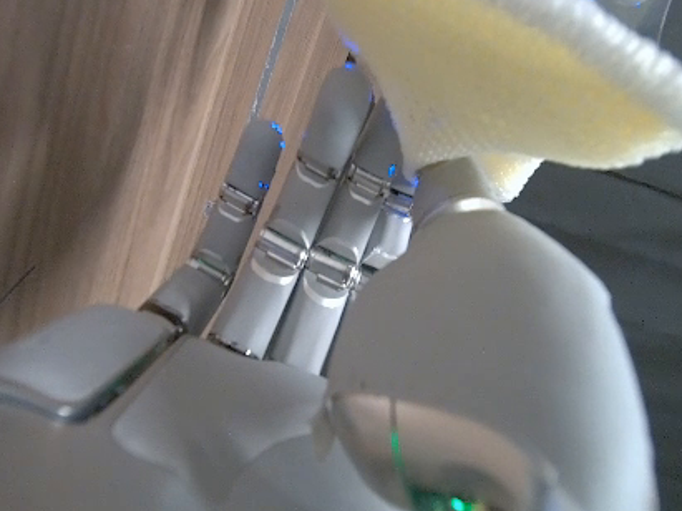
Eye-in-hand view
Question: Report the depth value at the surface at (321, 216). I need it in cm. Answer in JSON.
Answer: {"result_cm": 11.7}

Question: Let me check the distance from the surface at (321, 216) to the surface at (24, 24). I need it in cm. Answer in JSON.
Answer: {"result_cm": 12.2}

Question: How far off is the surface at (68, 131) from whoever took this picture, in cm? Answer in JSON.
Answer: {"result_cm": 15.7}

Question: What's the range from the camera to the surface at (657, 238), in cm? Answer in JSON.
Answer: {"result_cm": 53.9}

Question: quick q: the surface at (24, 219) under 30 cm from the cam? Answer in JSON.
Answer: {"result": true}

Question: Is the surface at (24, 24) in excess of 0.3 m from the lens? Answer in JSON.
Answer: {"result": false}

